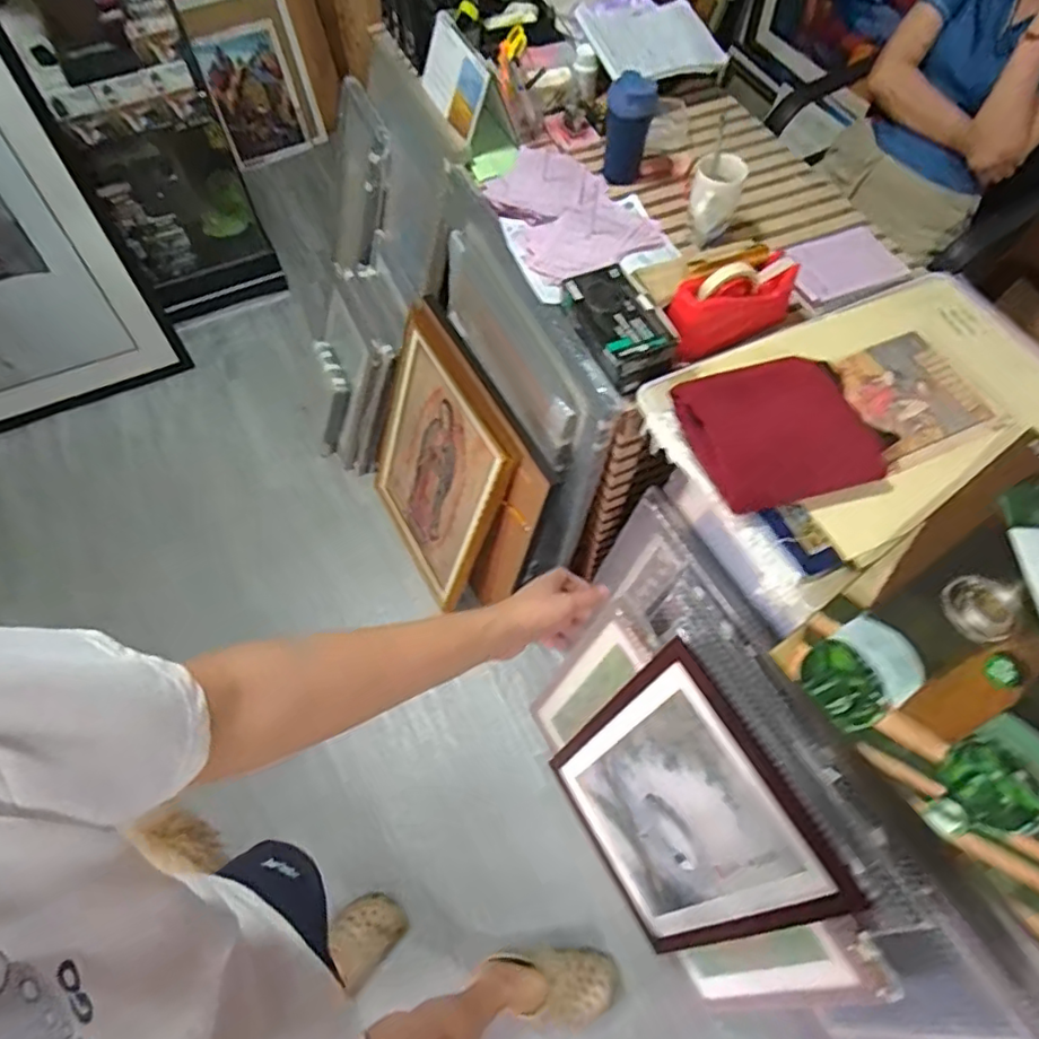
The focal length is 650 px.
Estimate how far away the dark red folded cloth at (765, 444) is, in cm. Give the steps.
Edges: (694, 457), (859, 414)
Physical size ~ 21.7 cm
Size in the image = sqrt((859 - 694)**2 + (457 - 414)**2) = 171 px
Depth = focal length * physical size / size in the image = 650 * 21.7 / 171 = 82.5 cm
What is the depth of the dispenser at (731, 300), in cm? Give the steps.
Edges: (665, 314), (798, 268)
Physical size ~ 21.1 cm
Size in the image = sqrt((798 - 665)**2 + (314 - 268)**2) = 141 px
Depth = focal length * physical size / size in the image = 650 * 21.1 / 141 = 97.3 cm
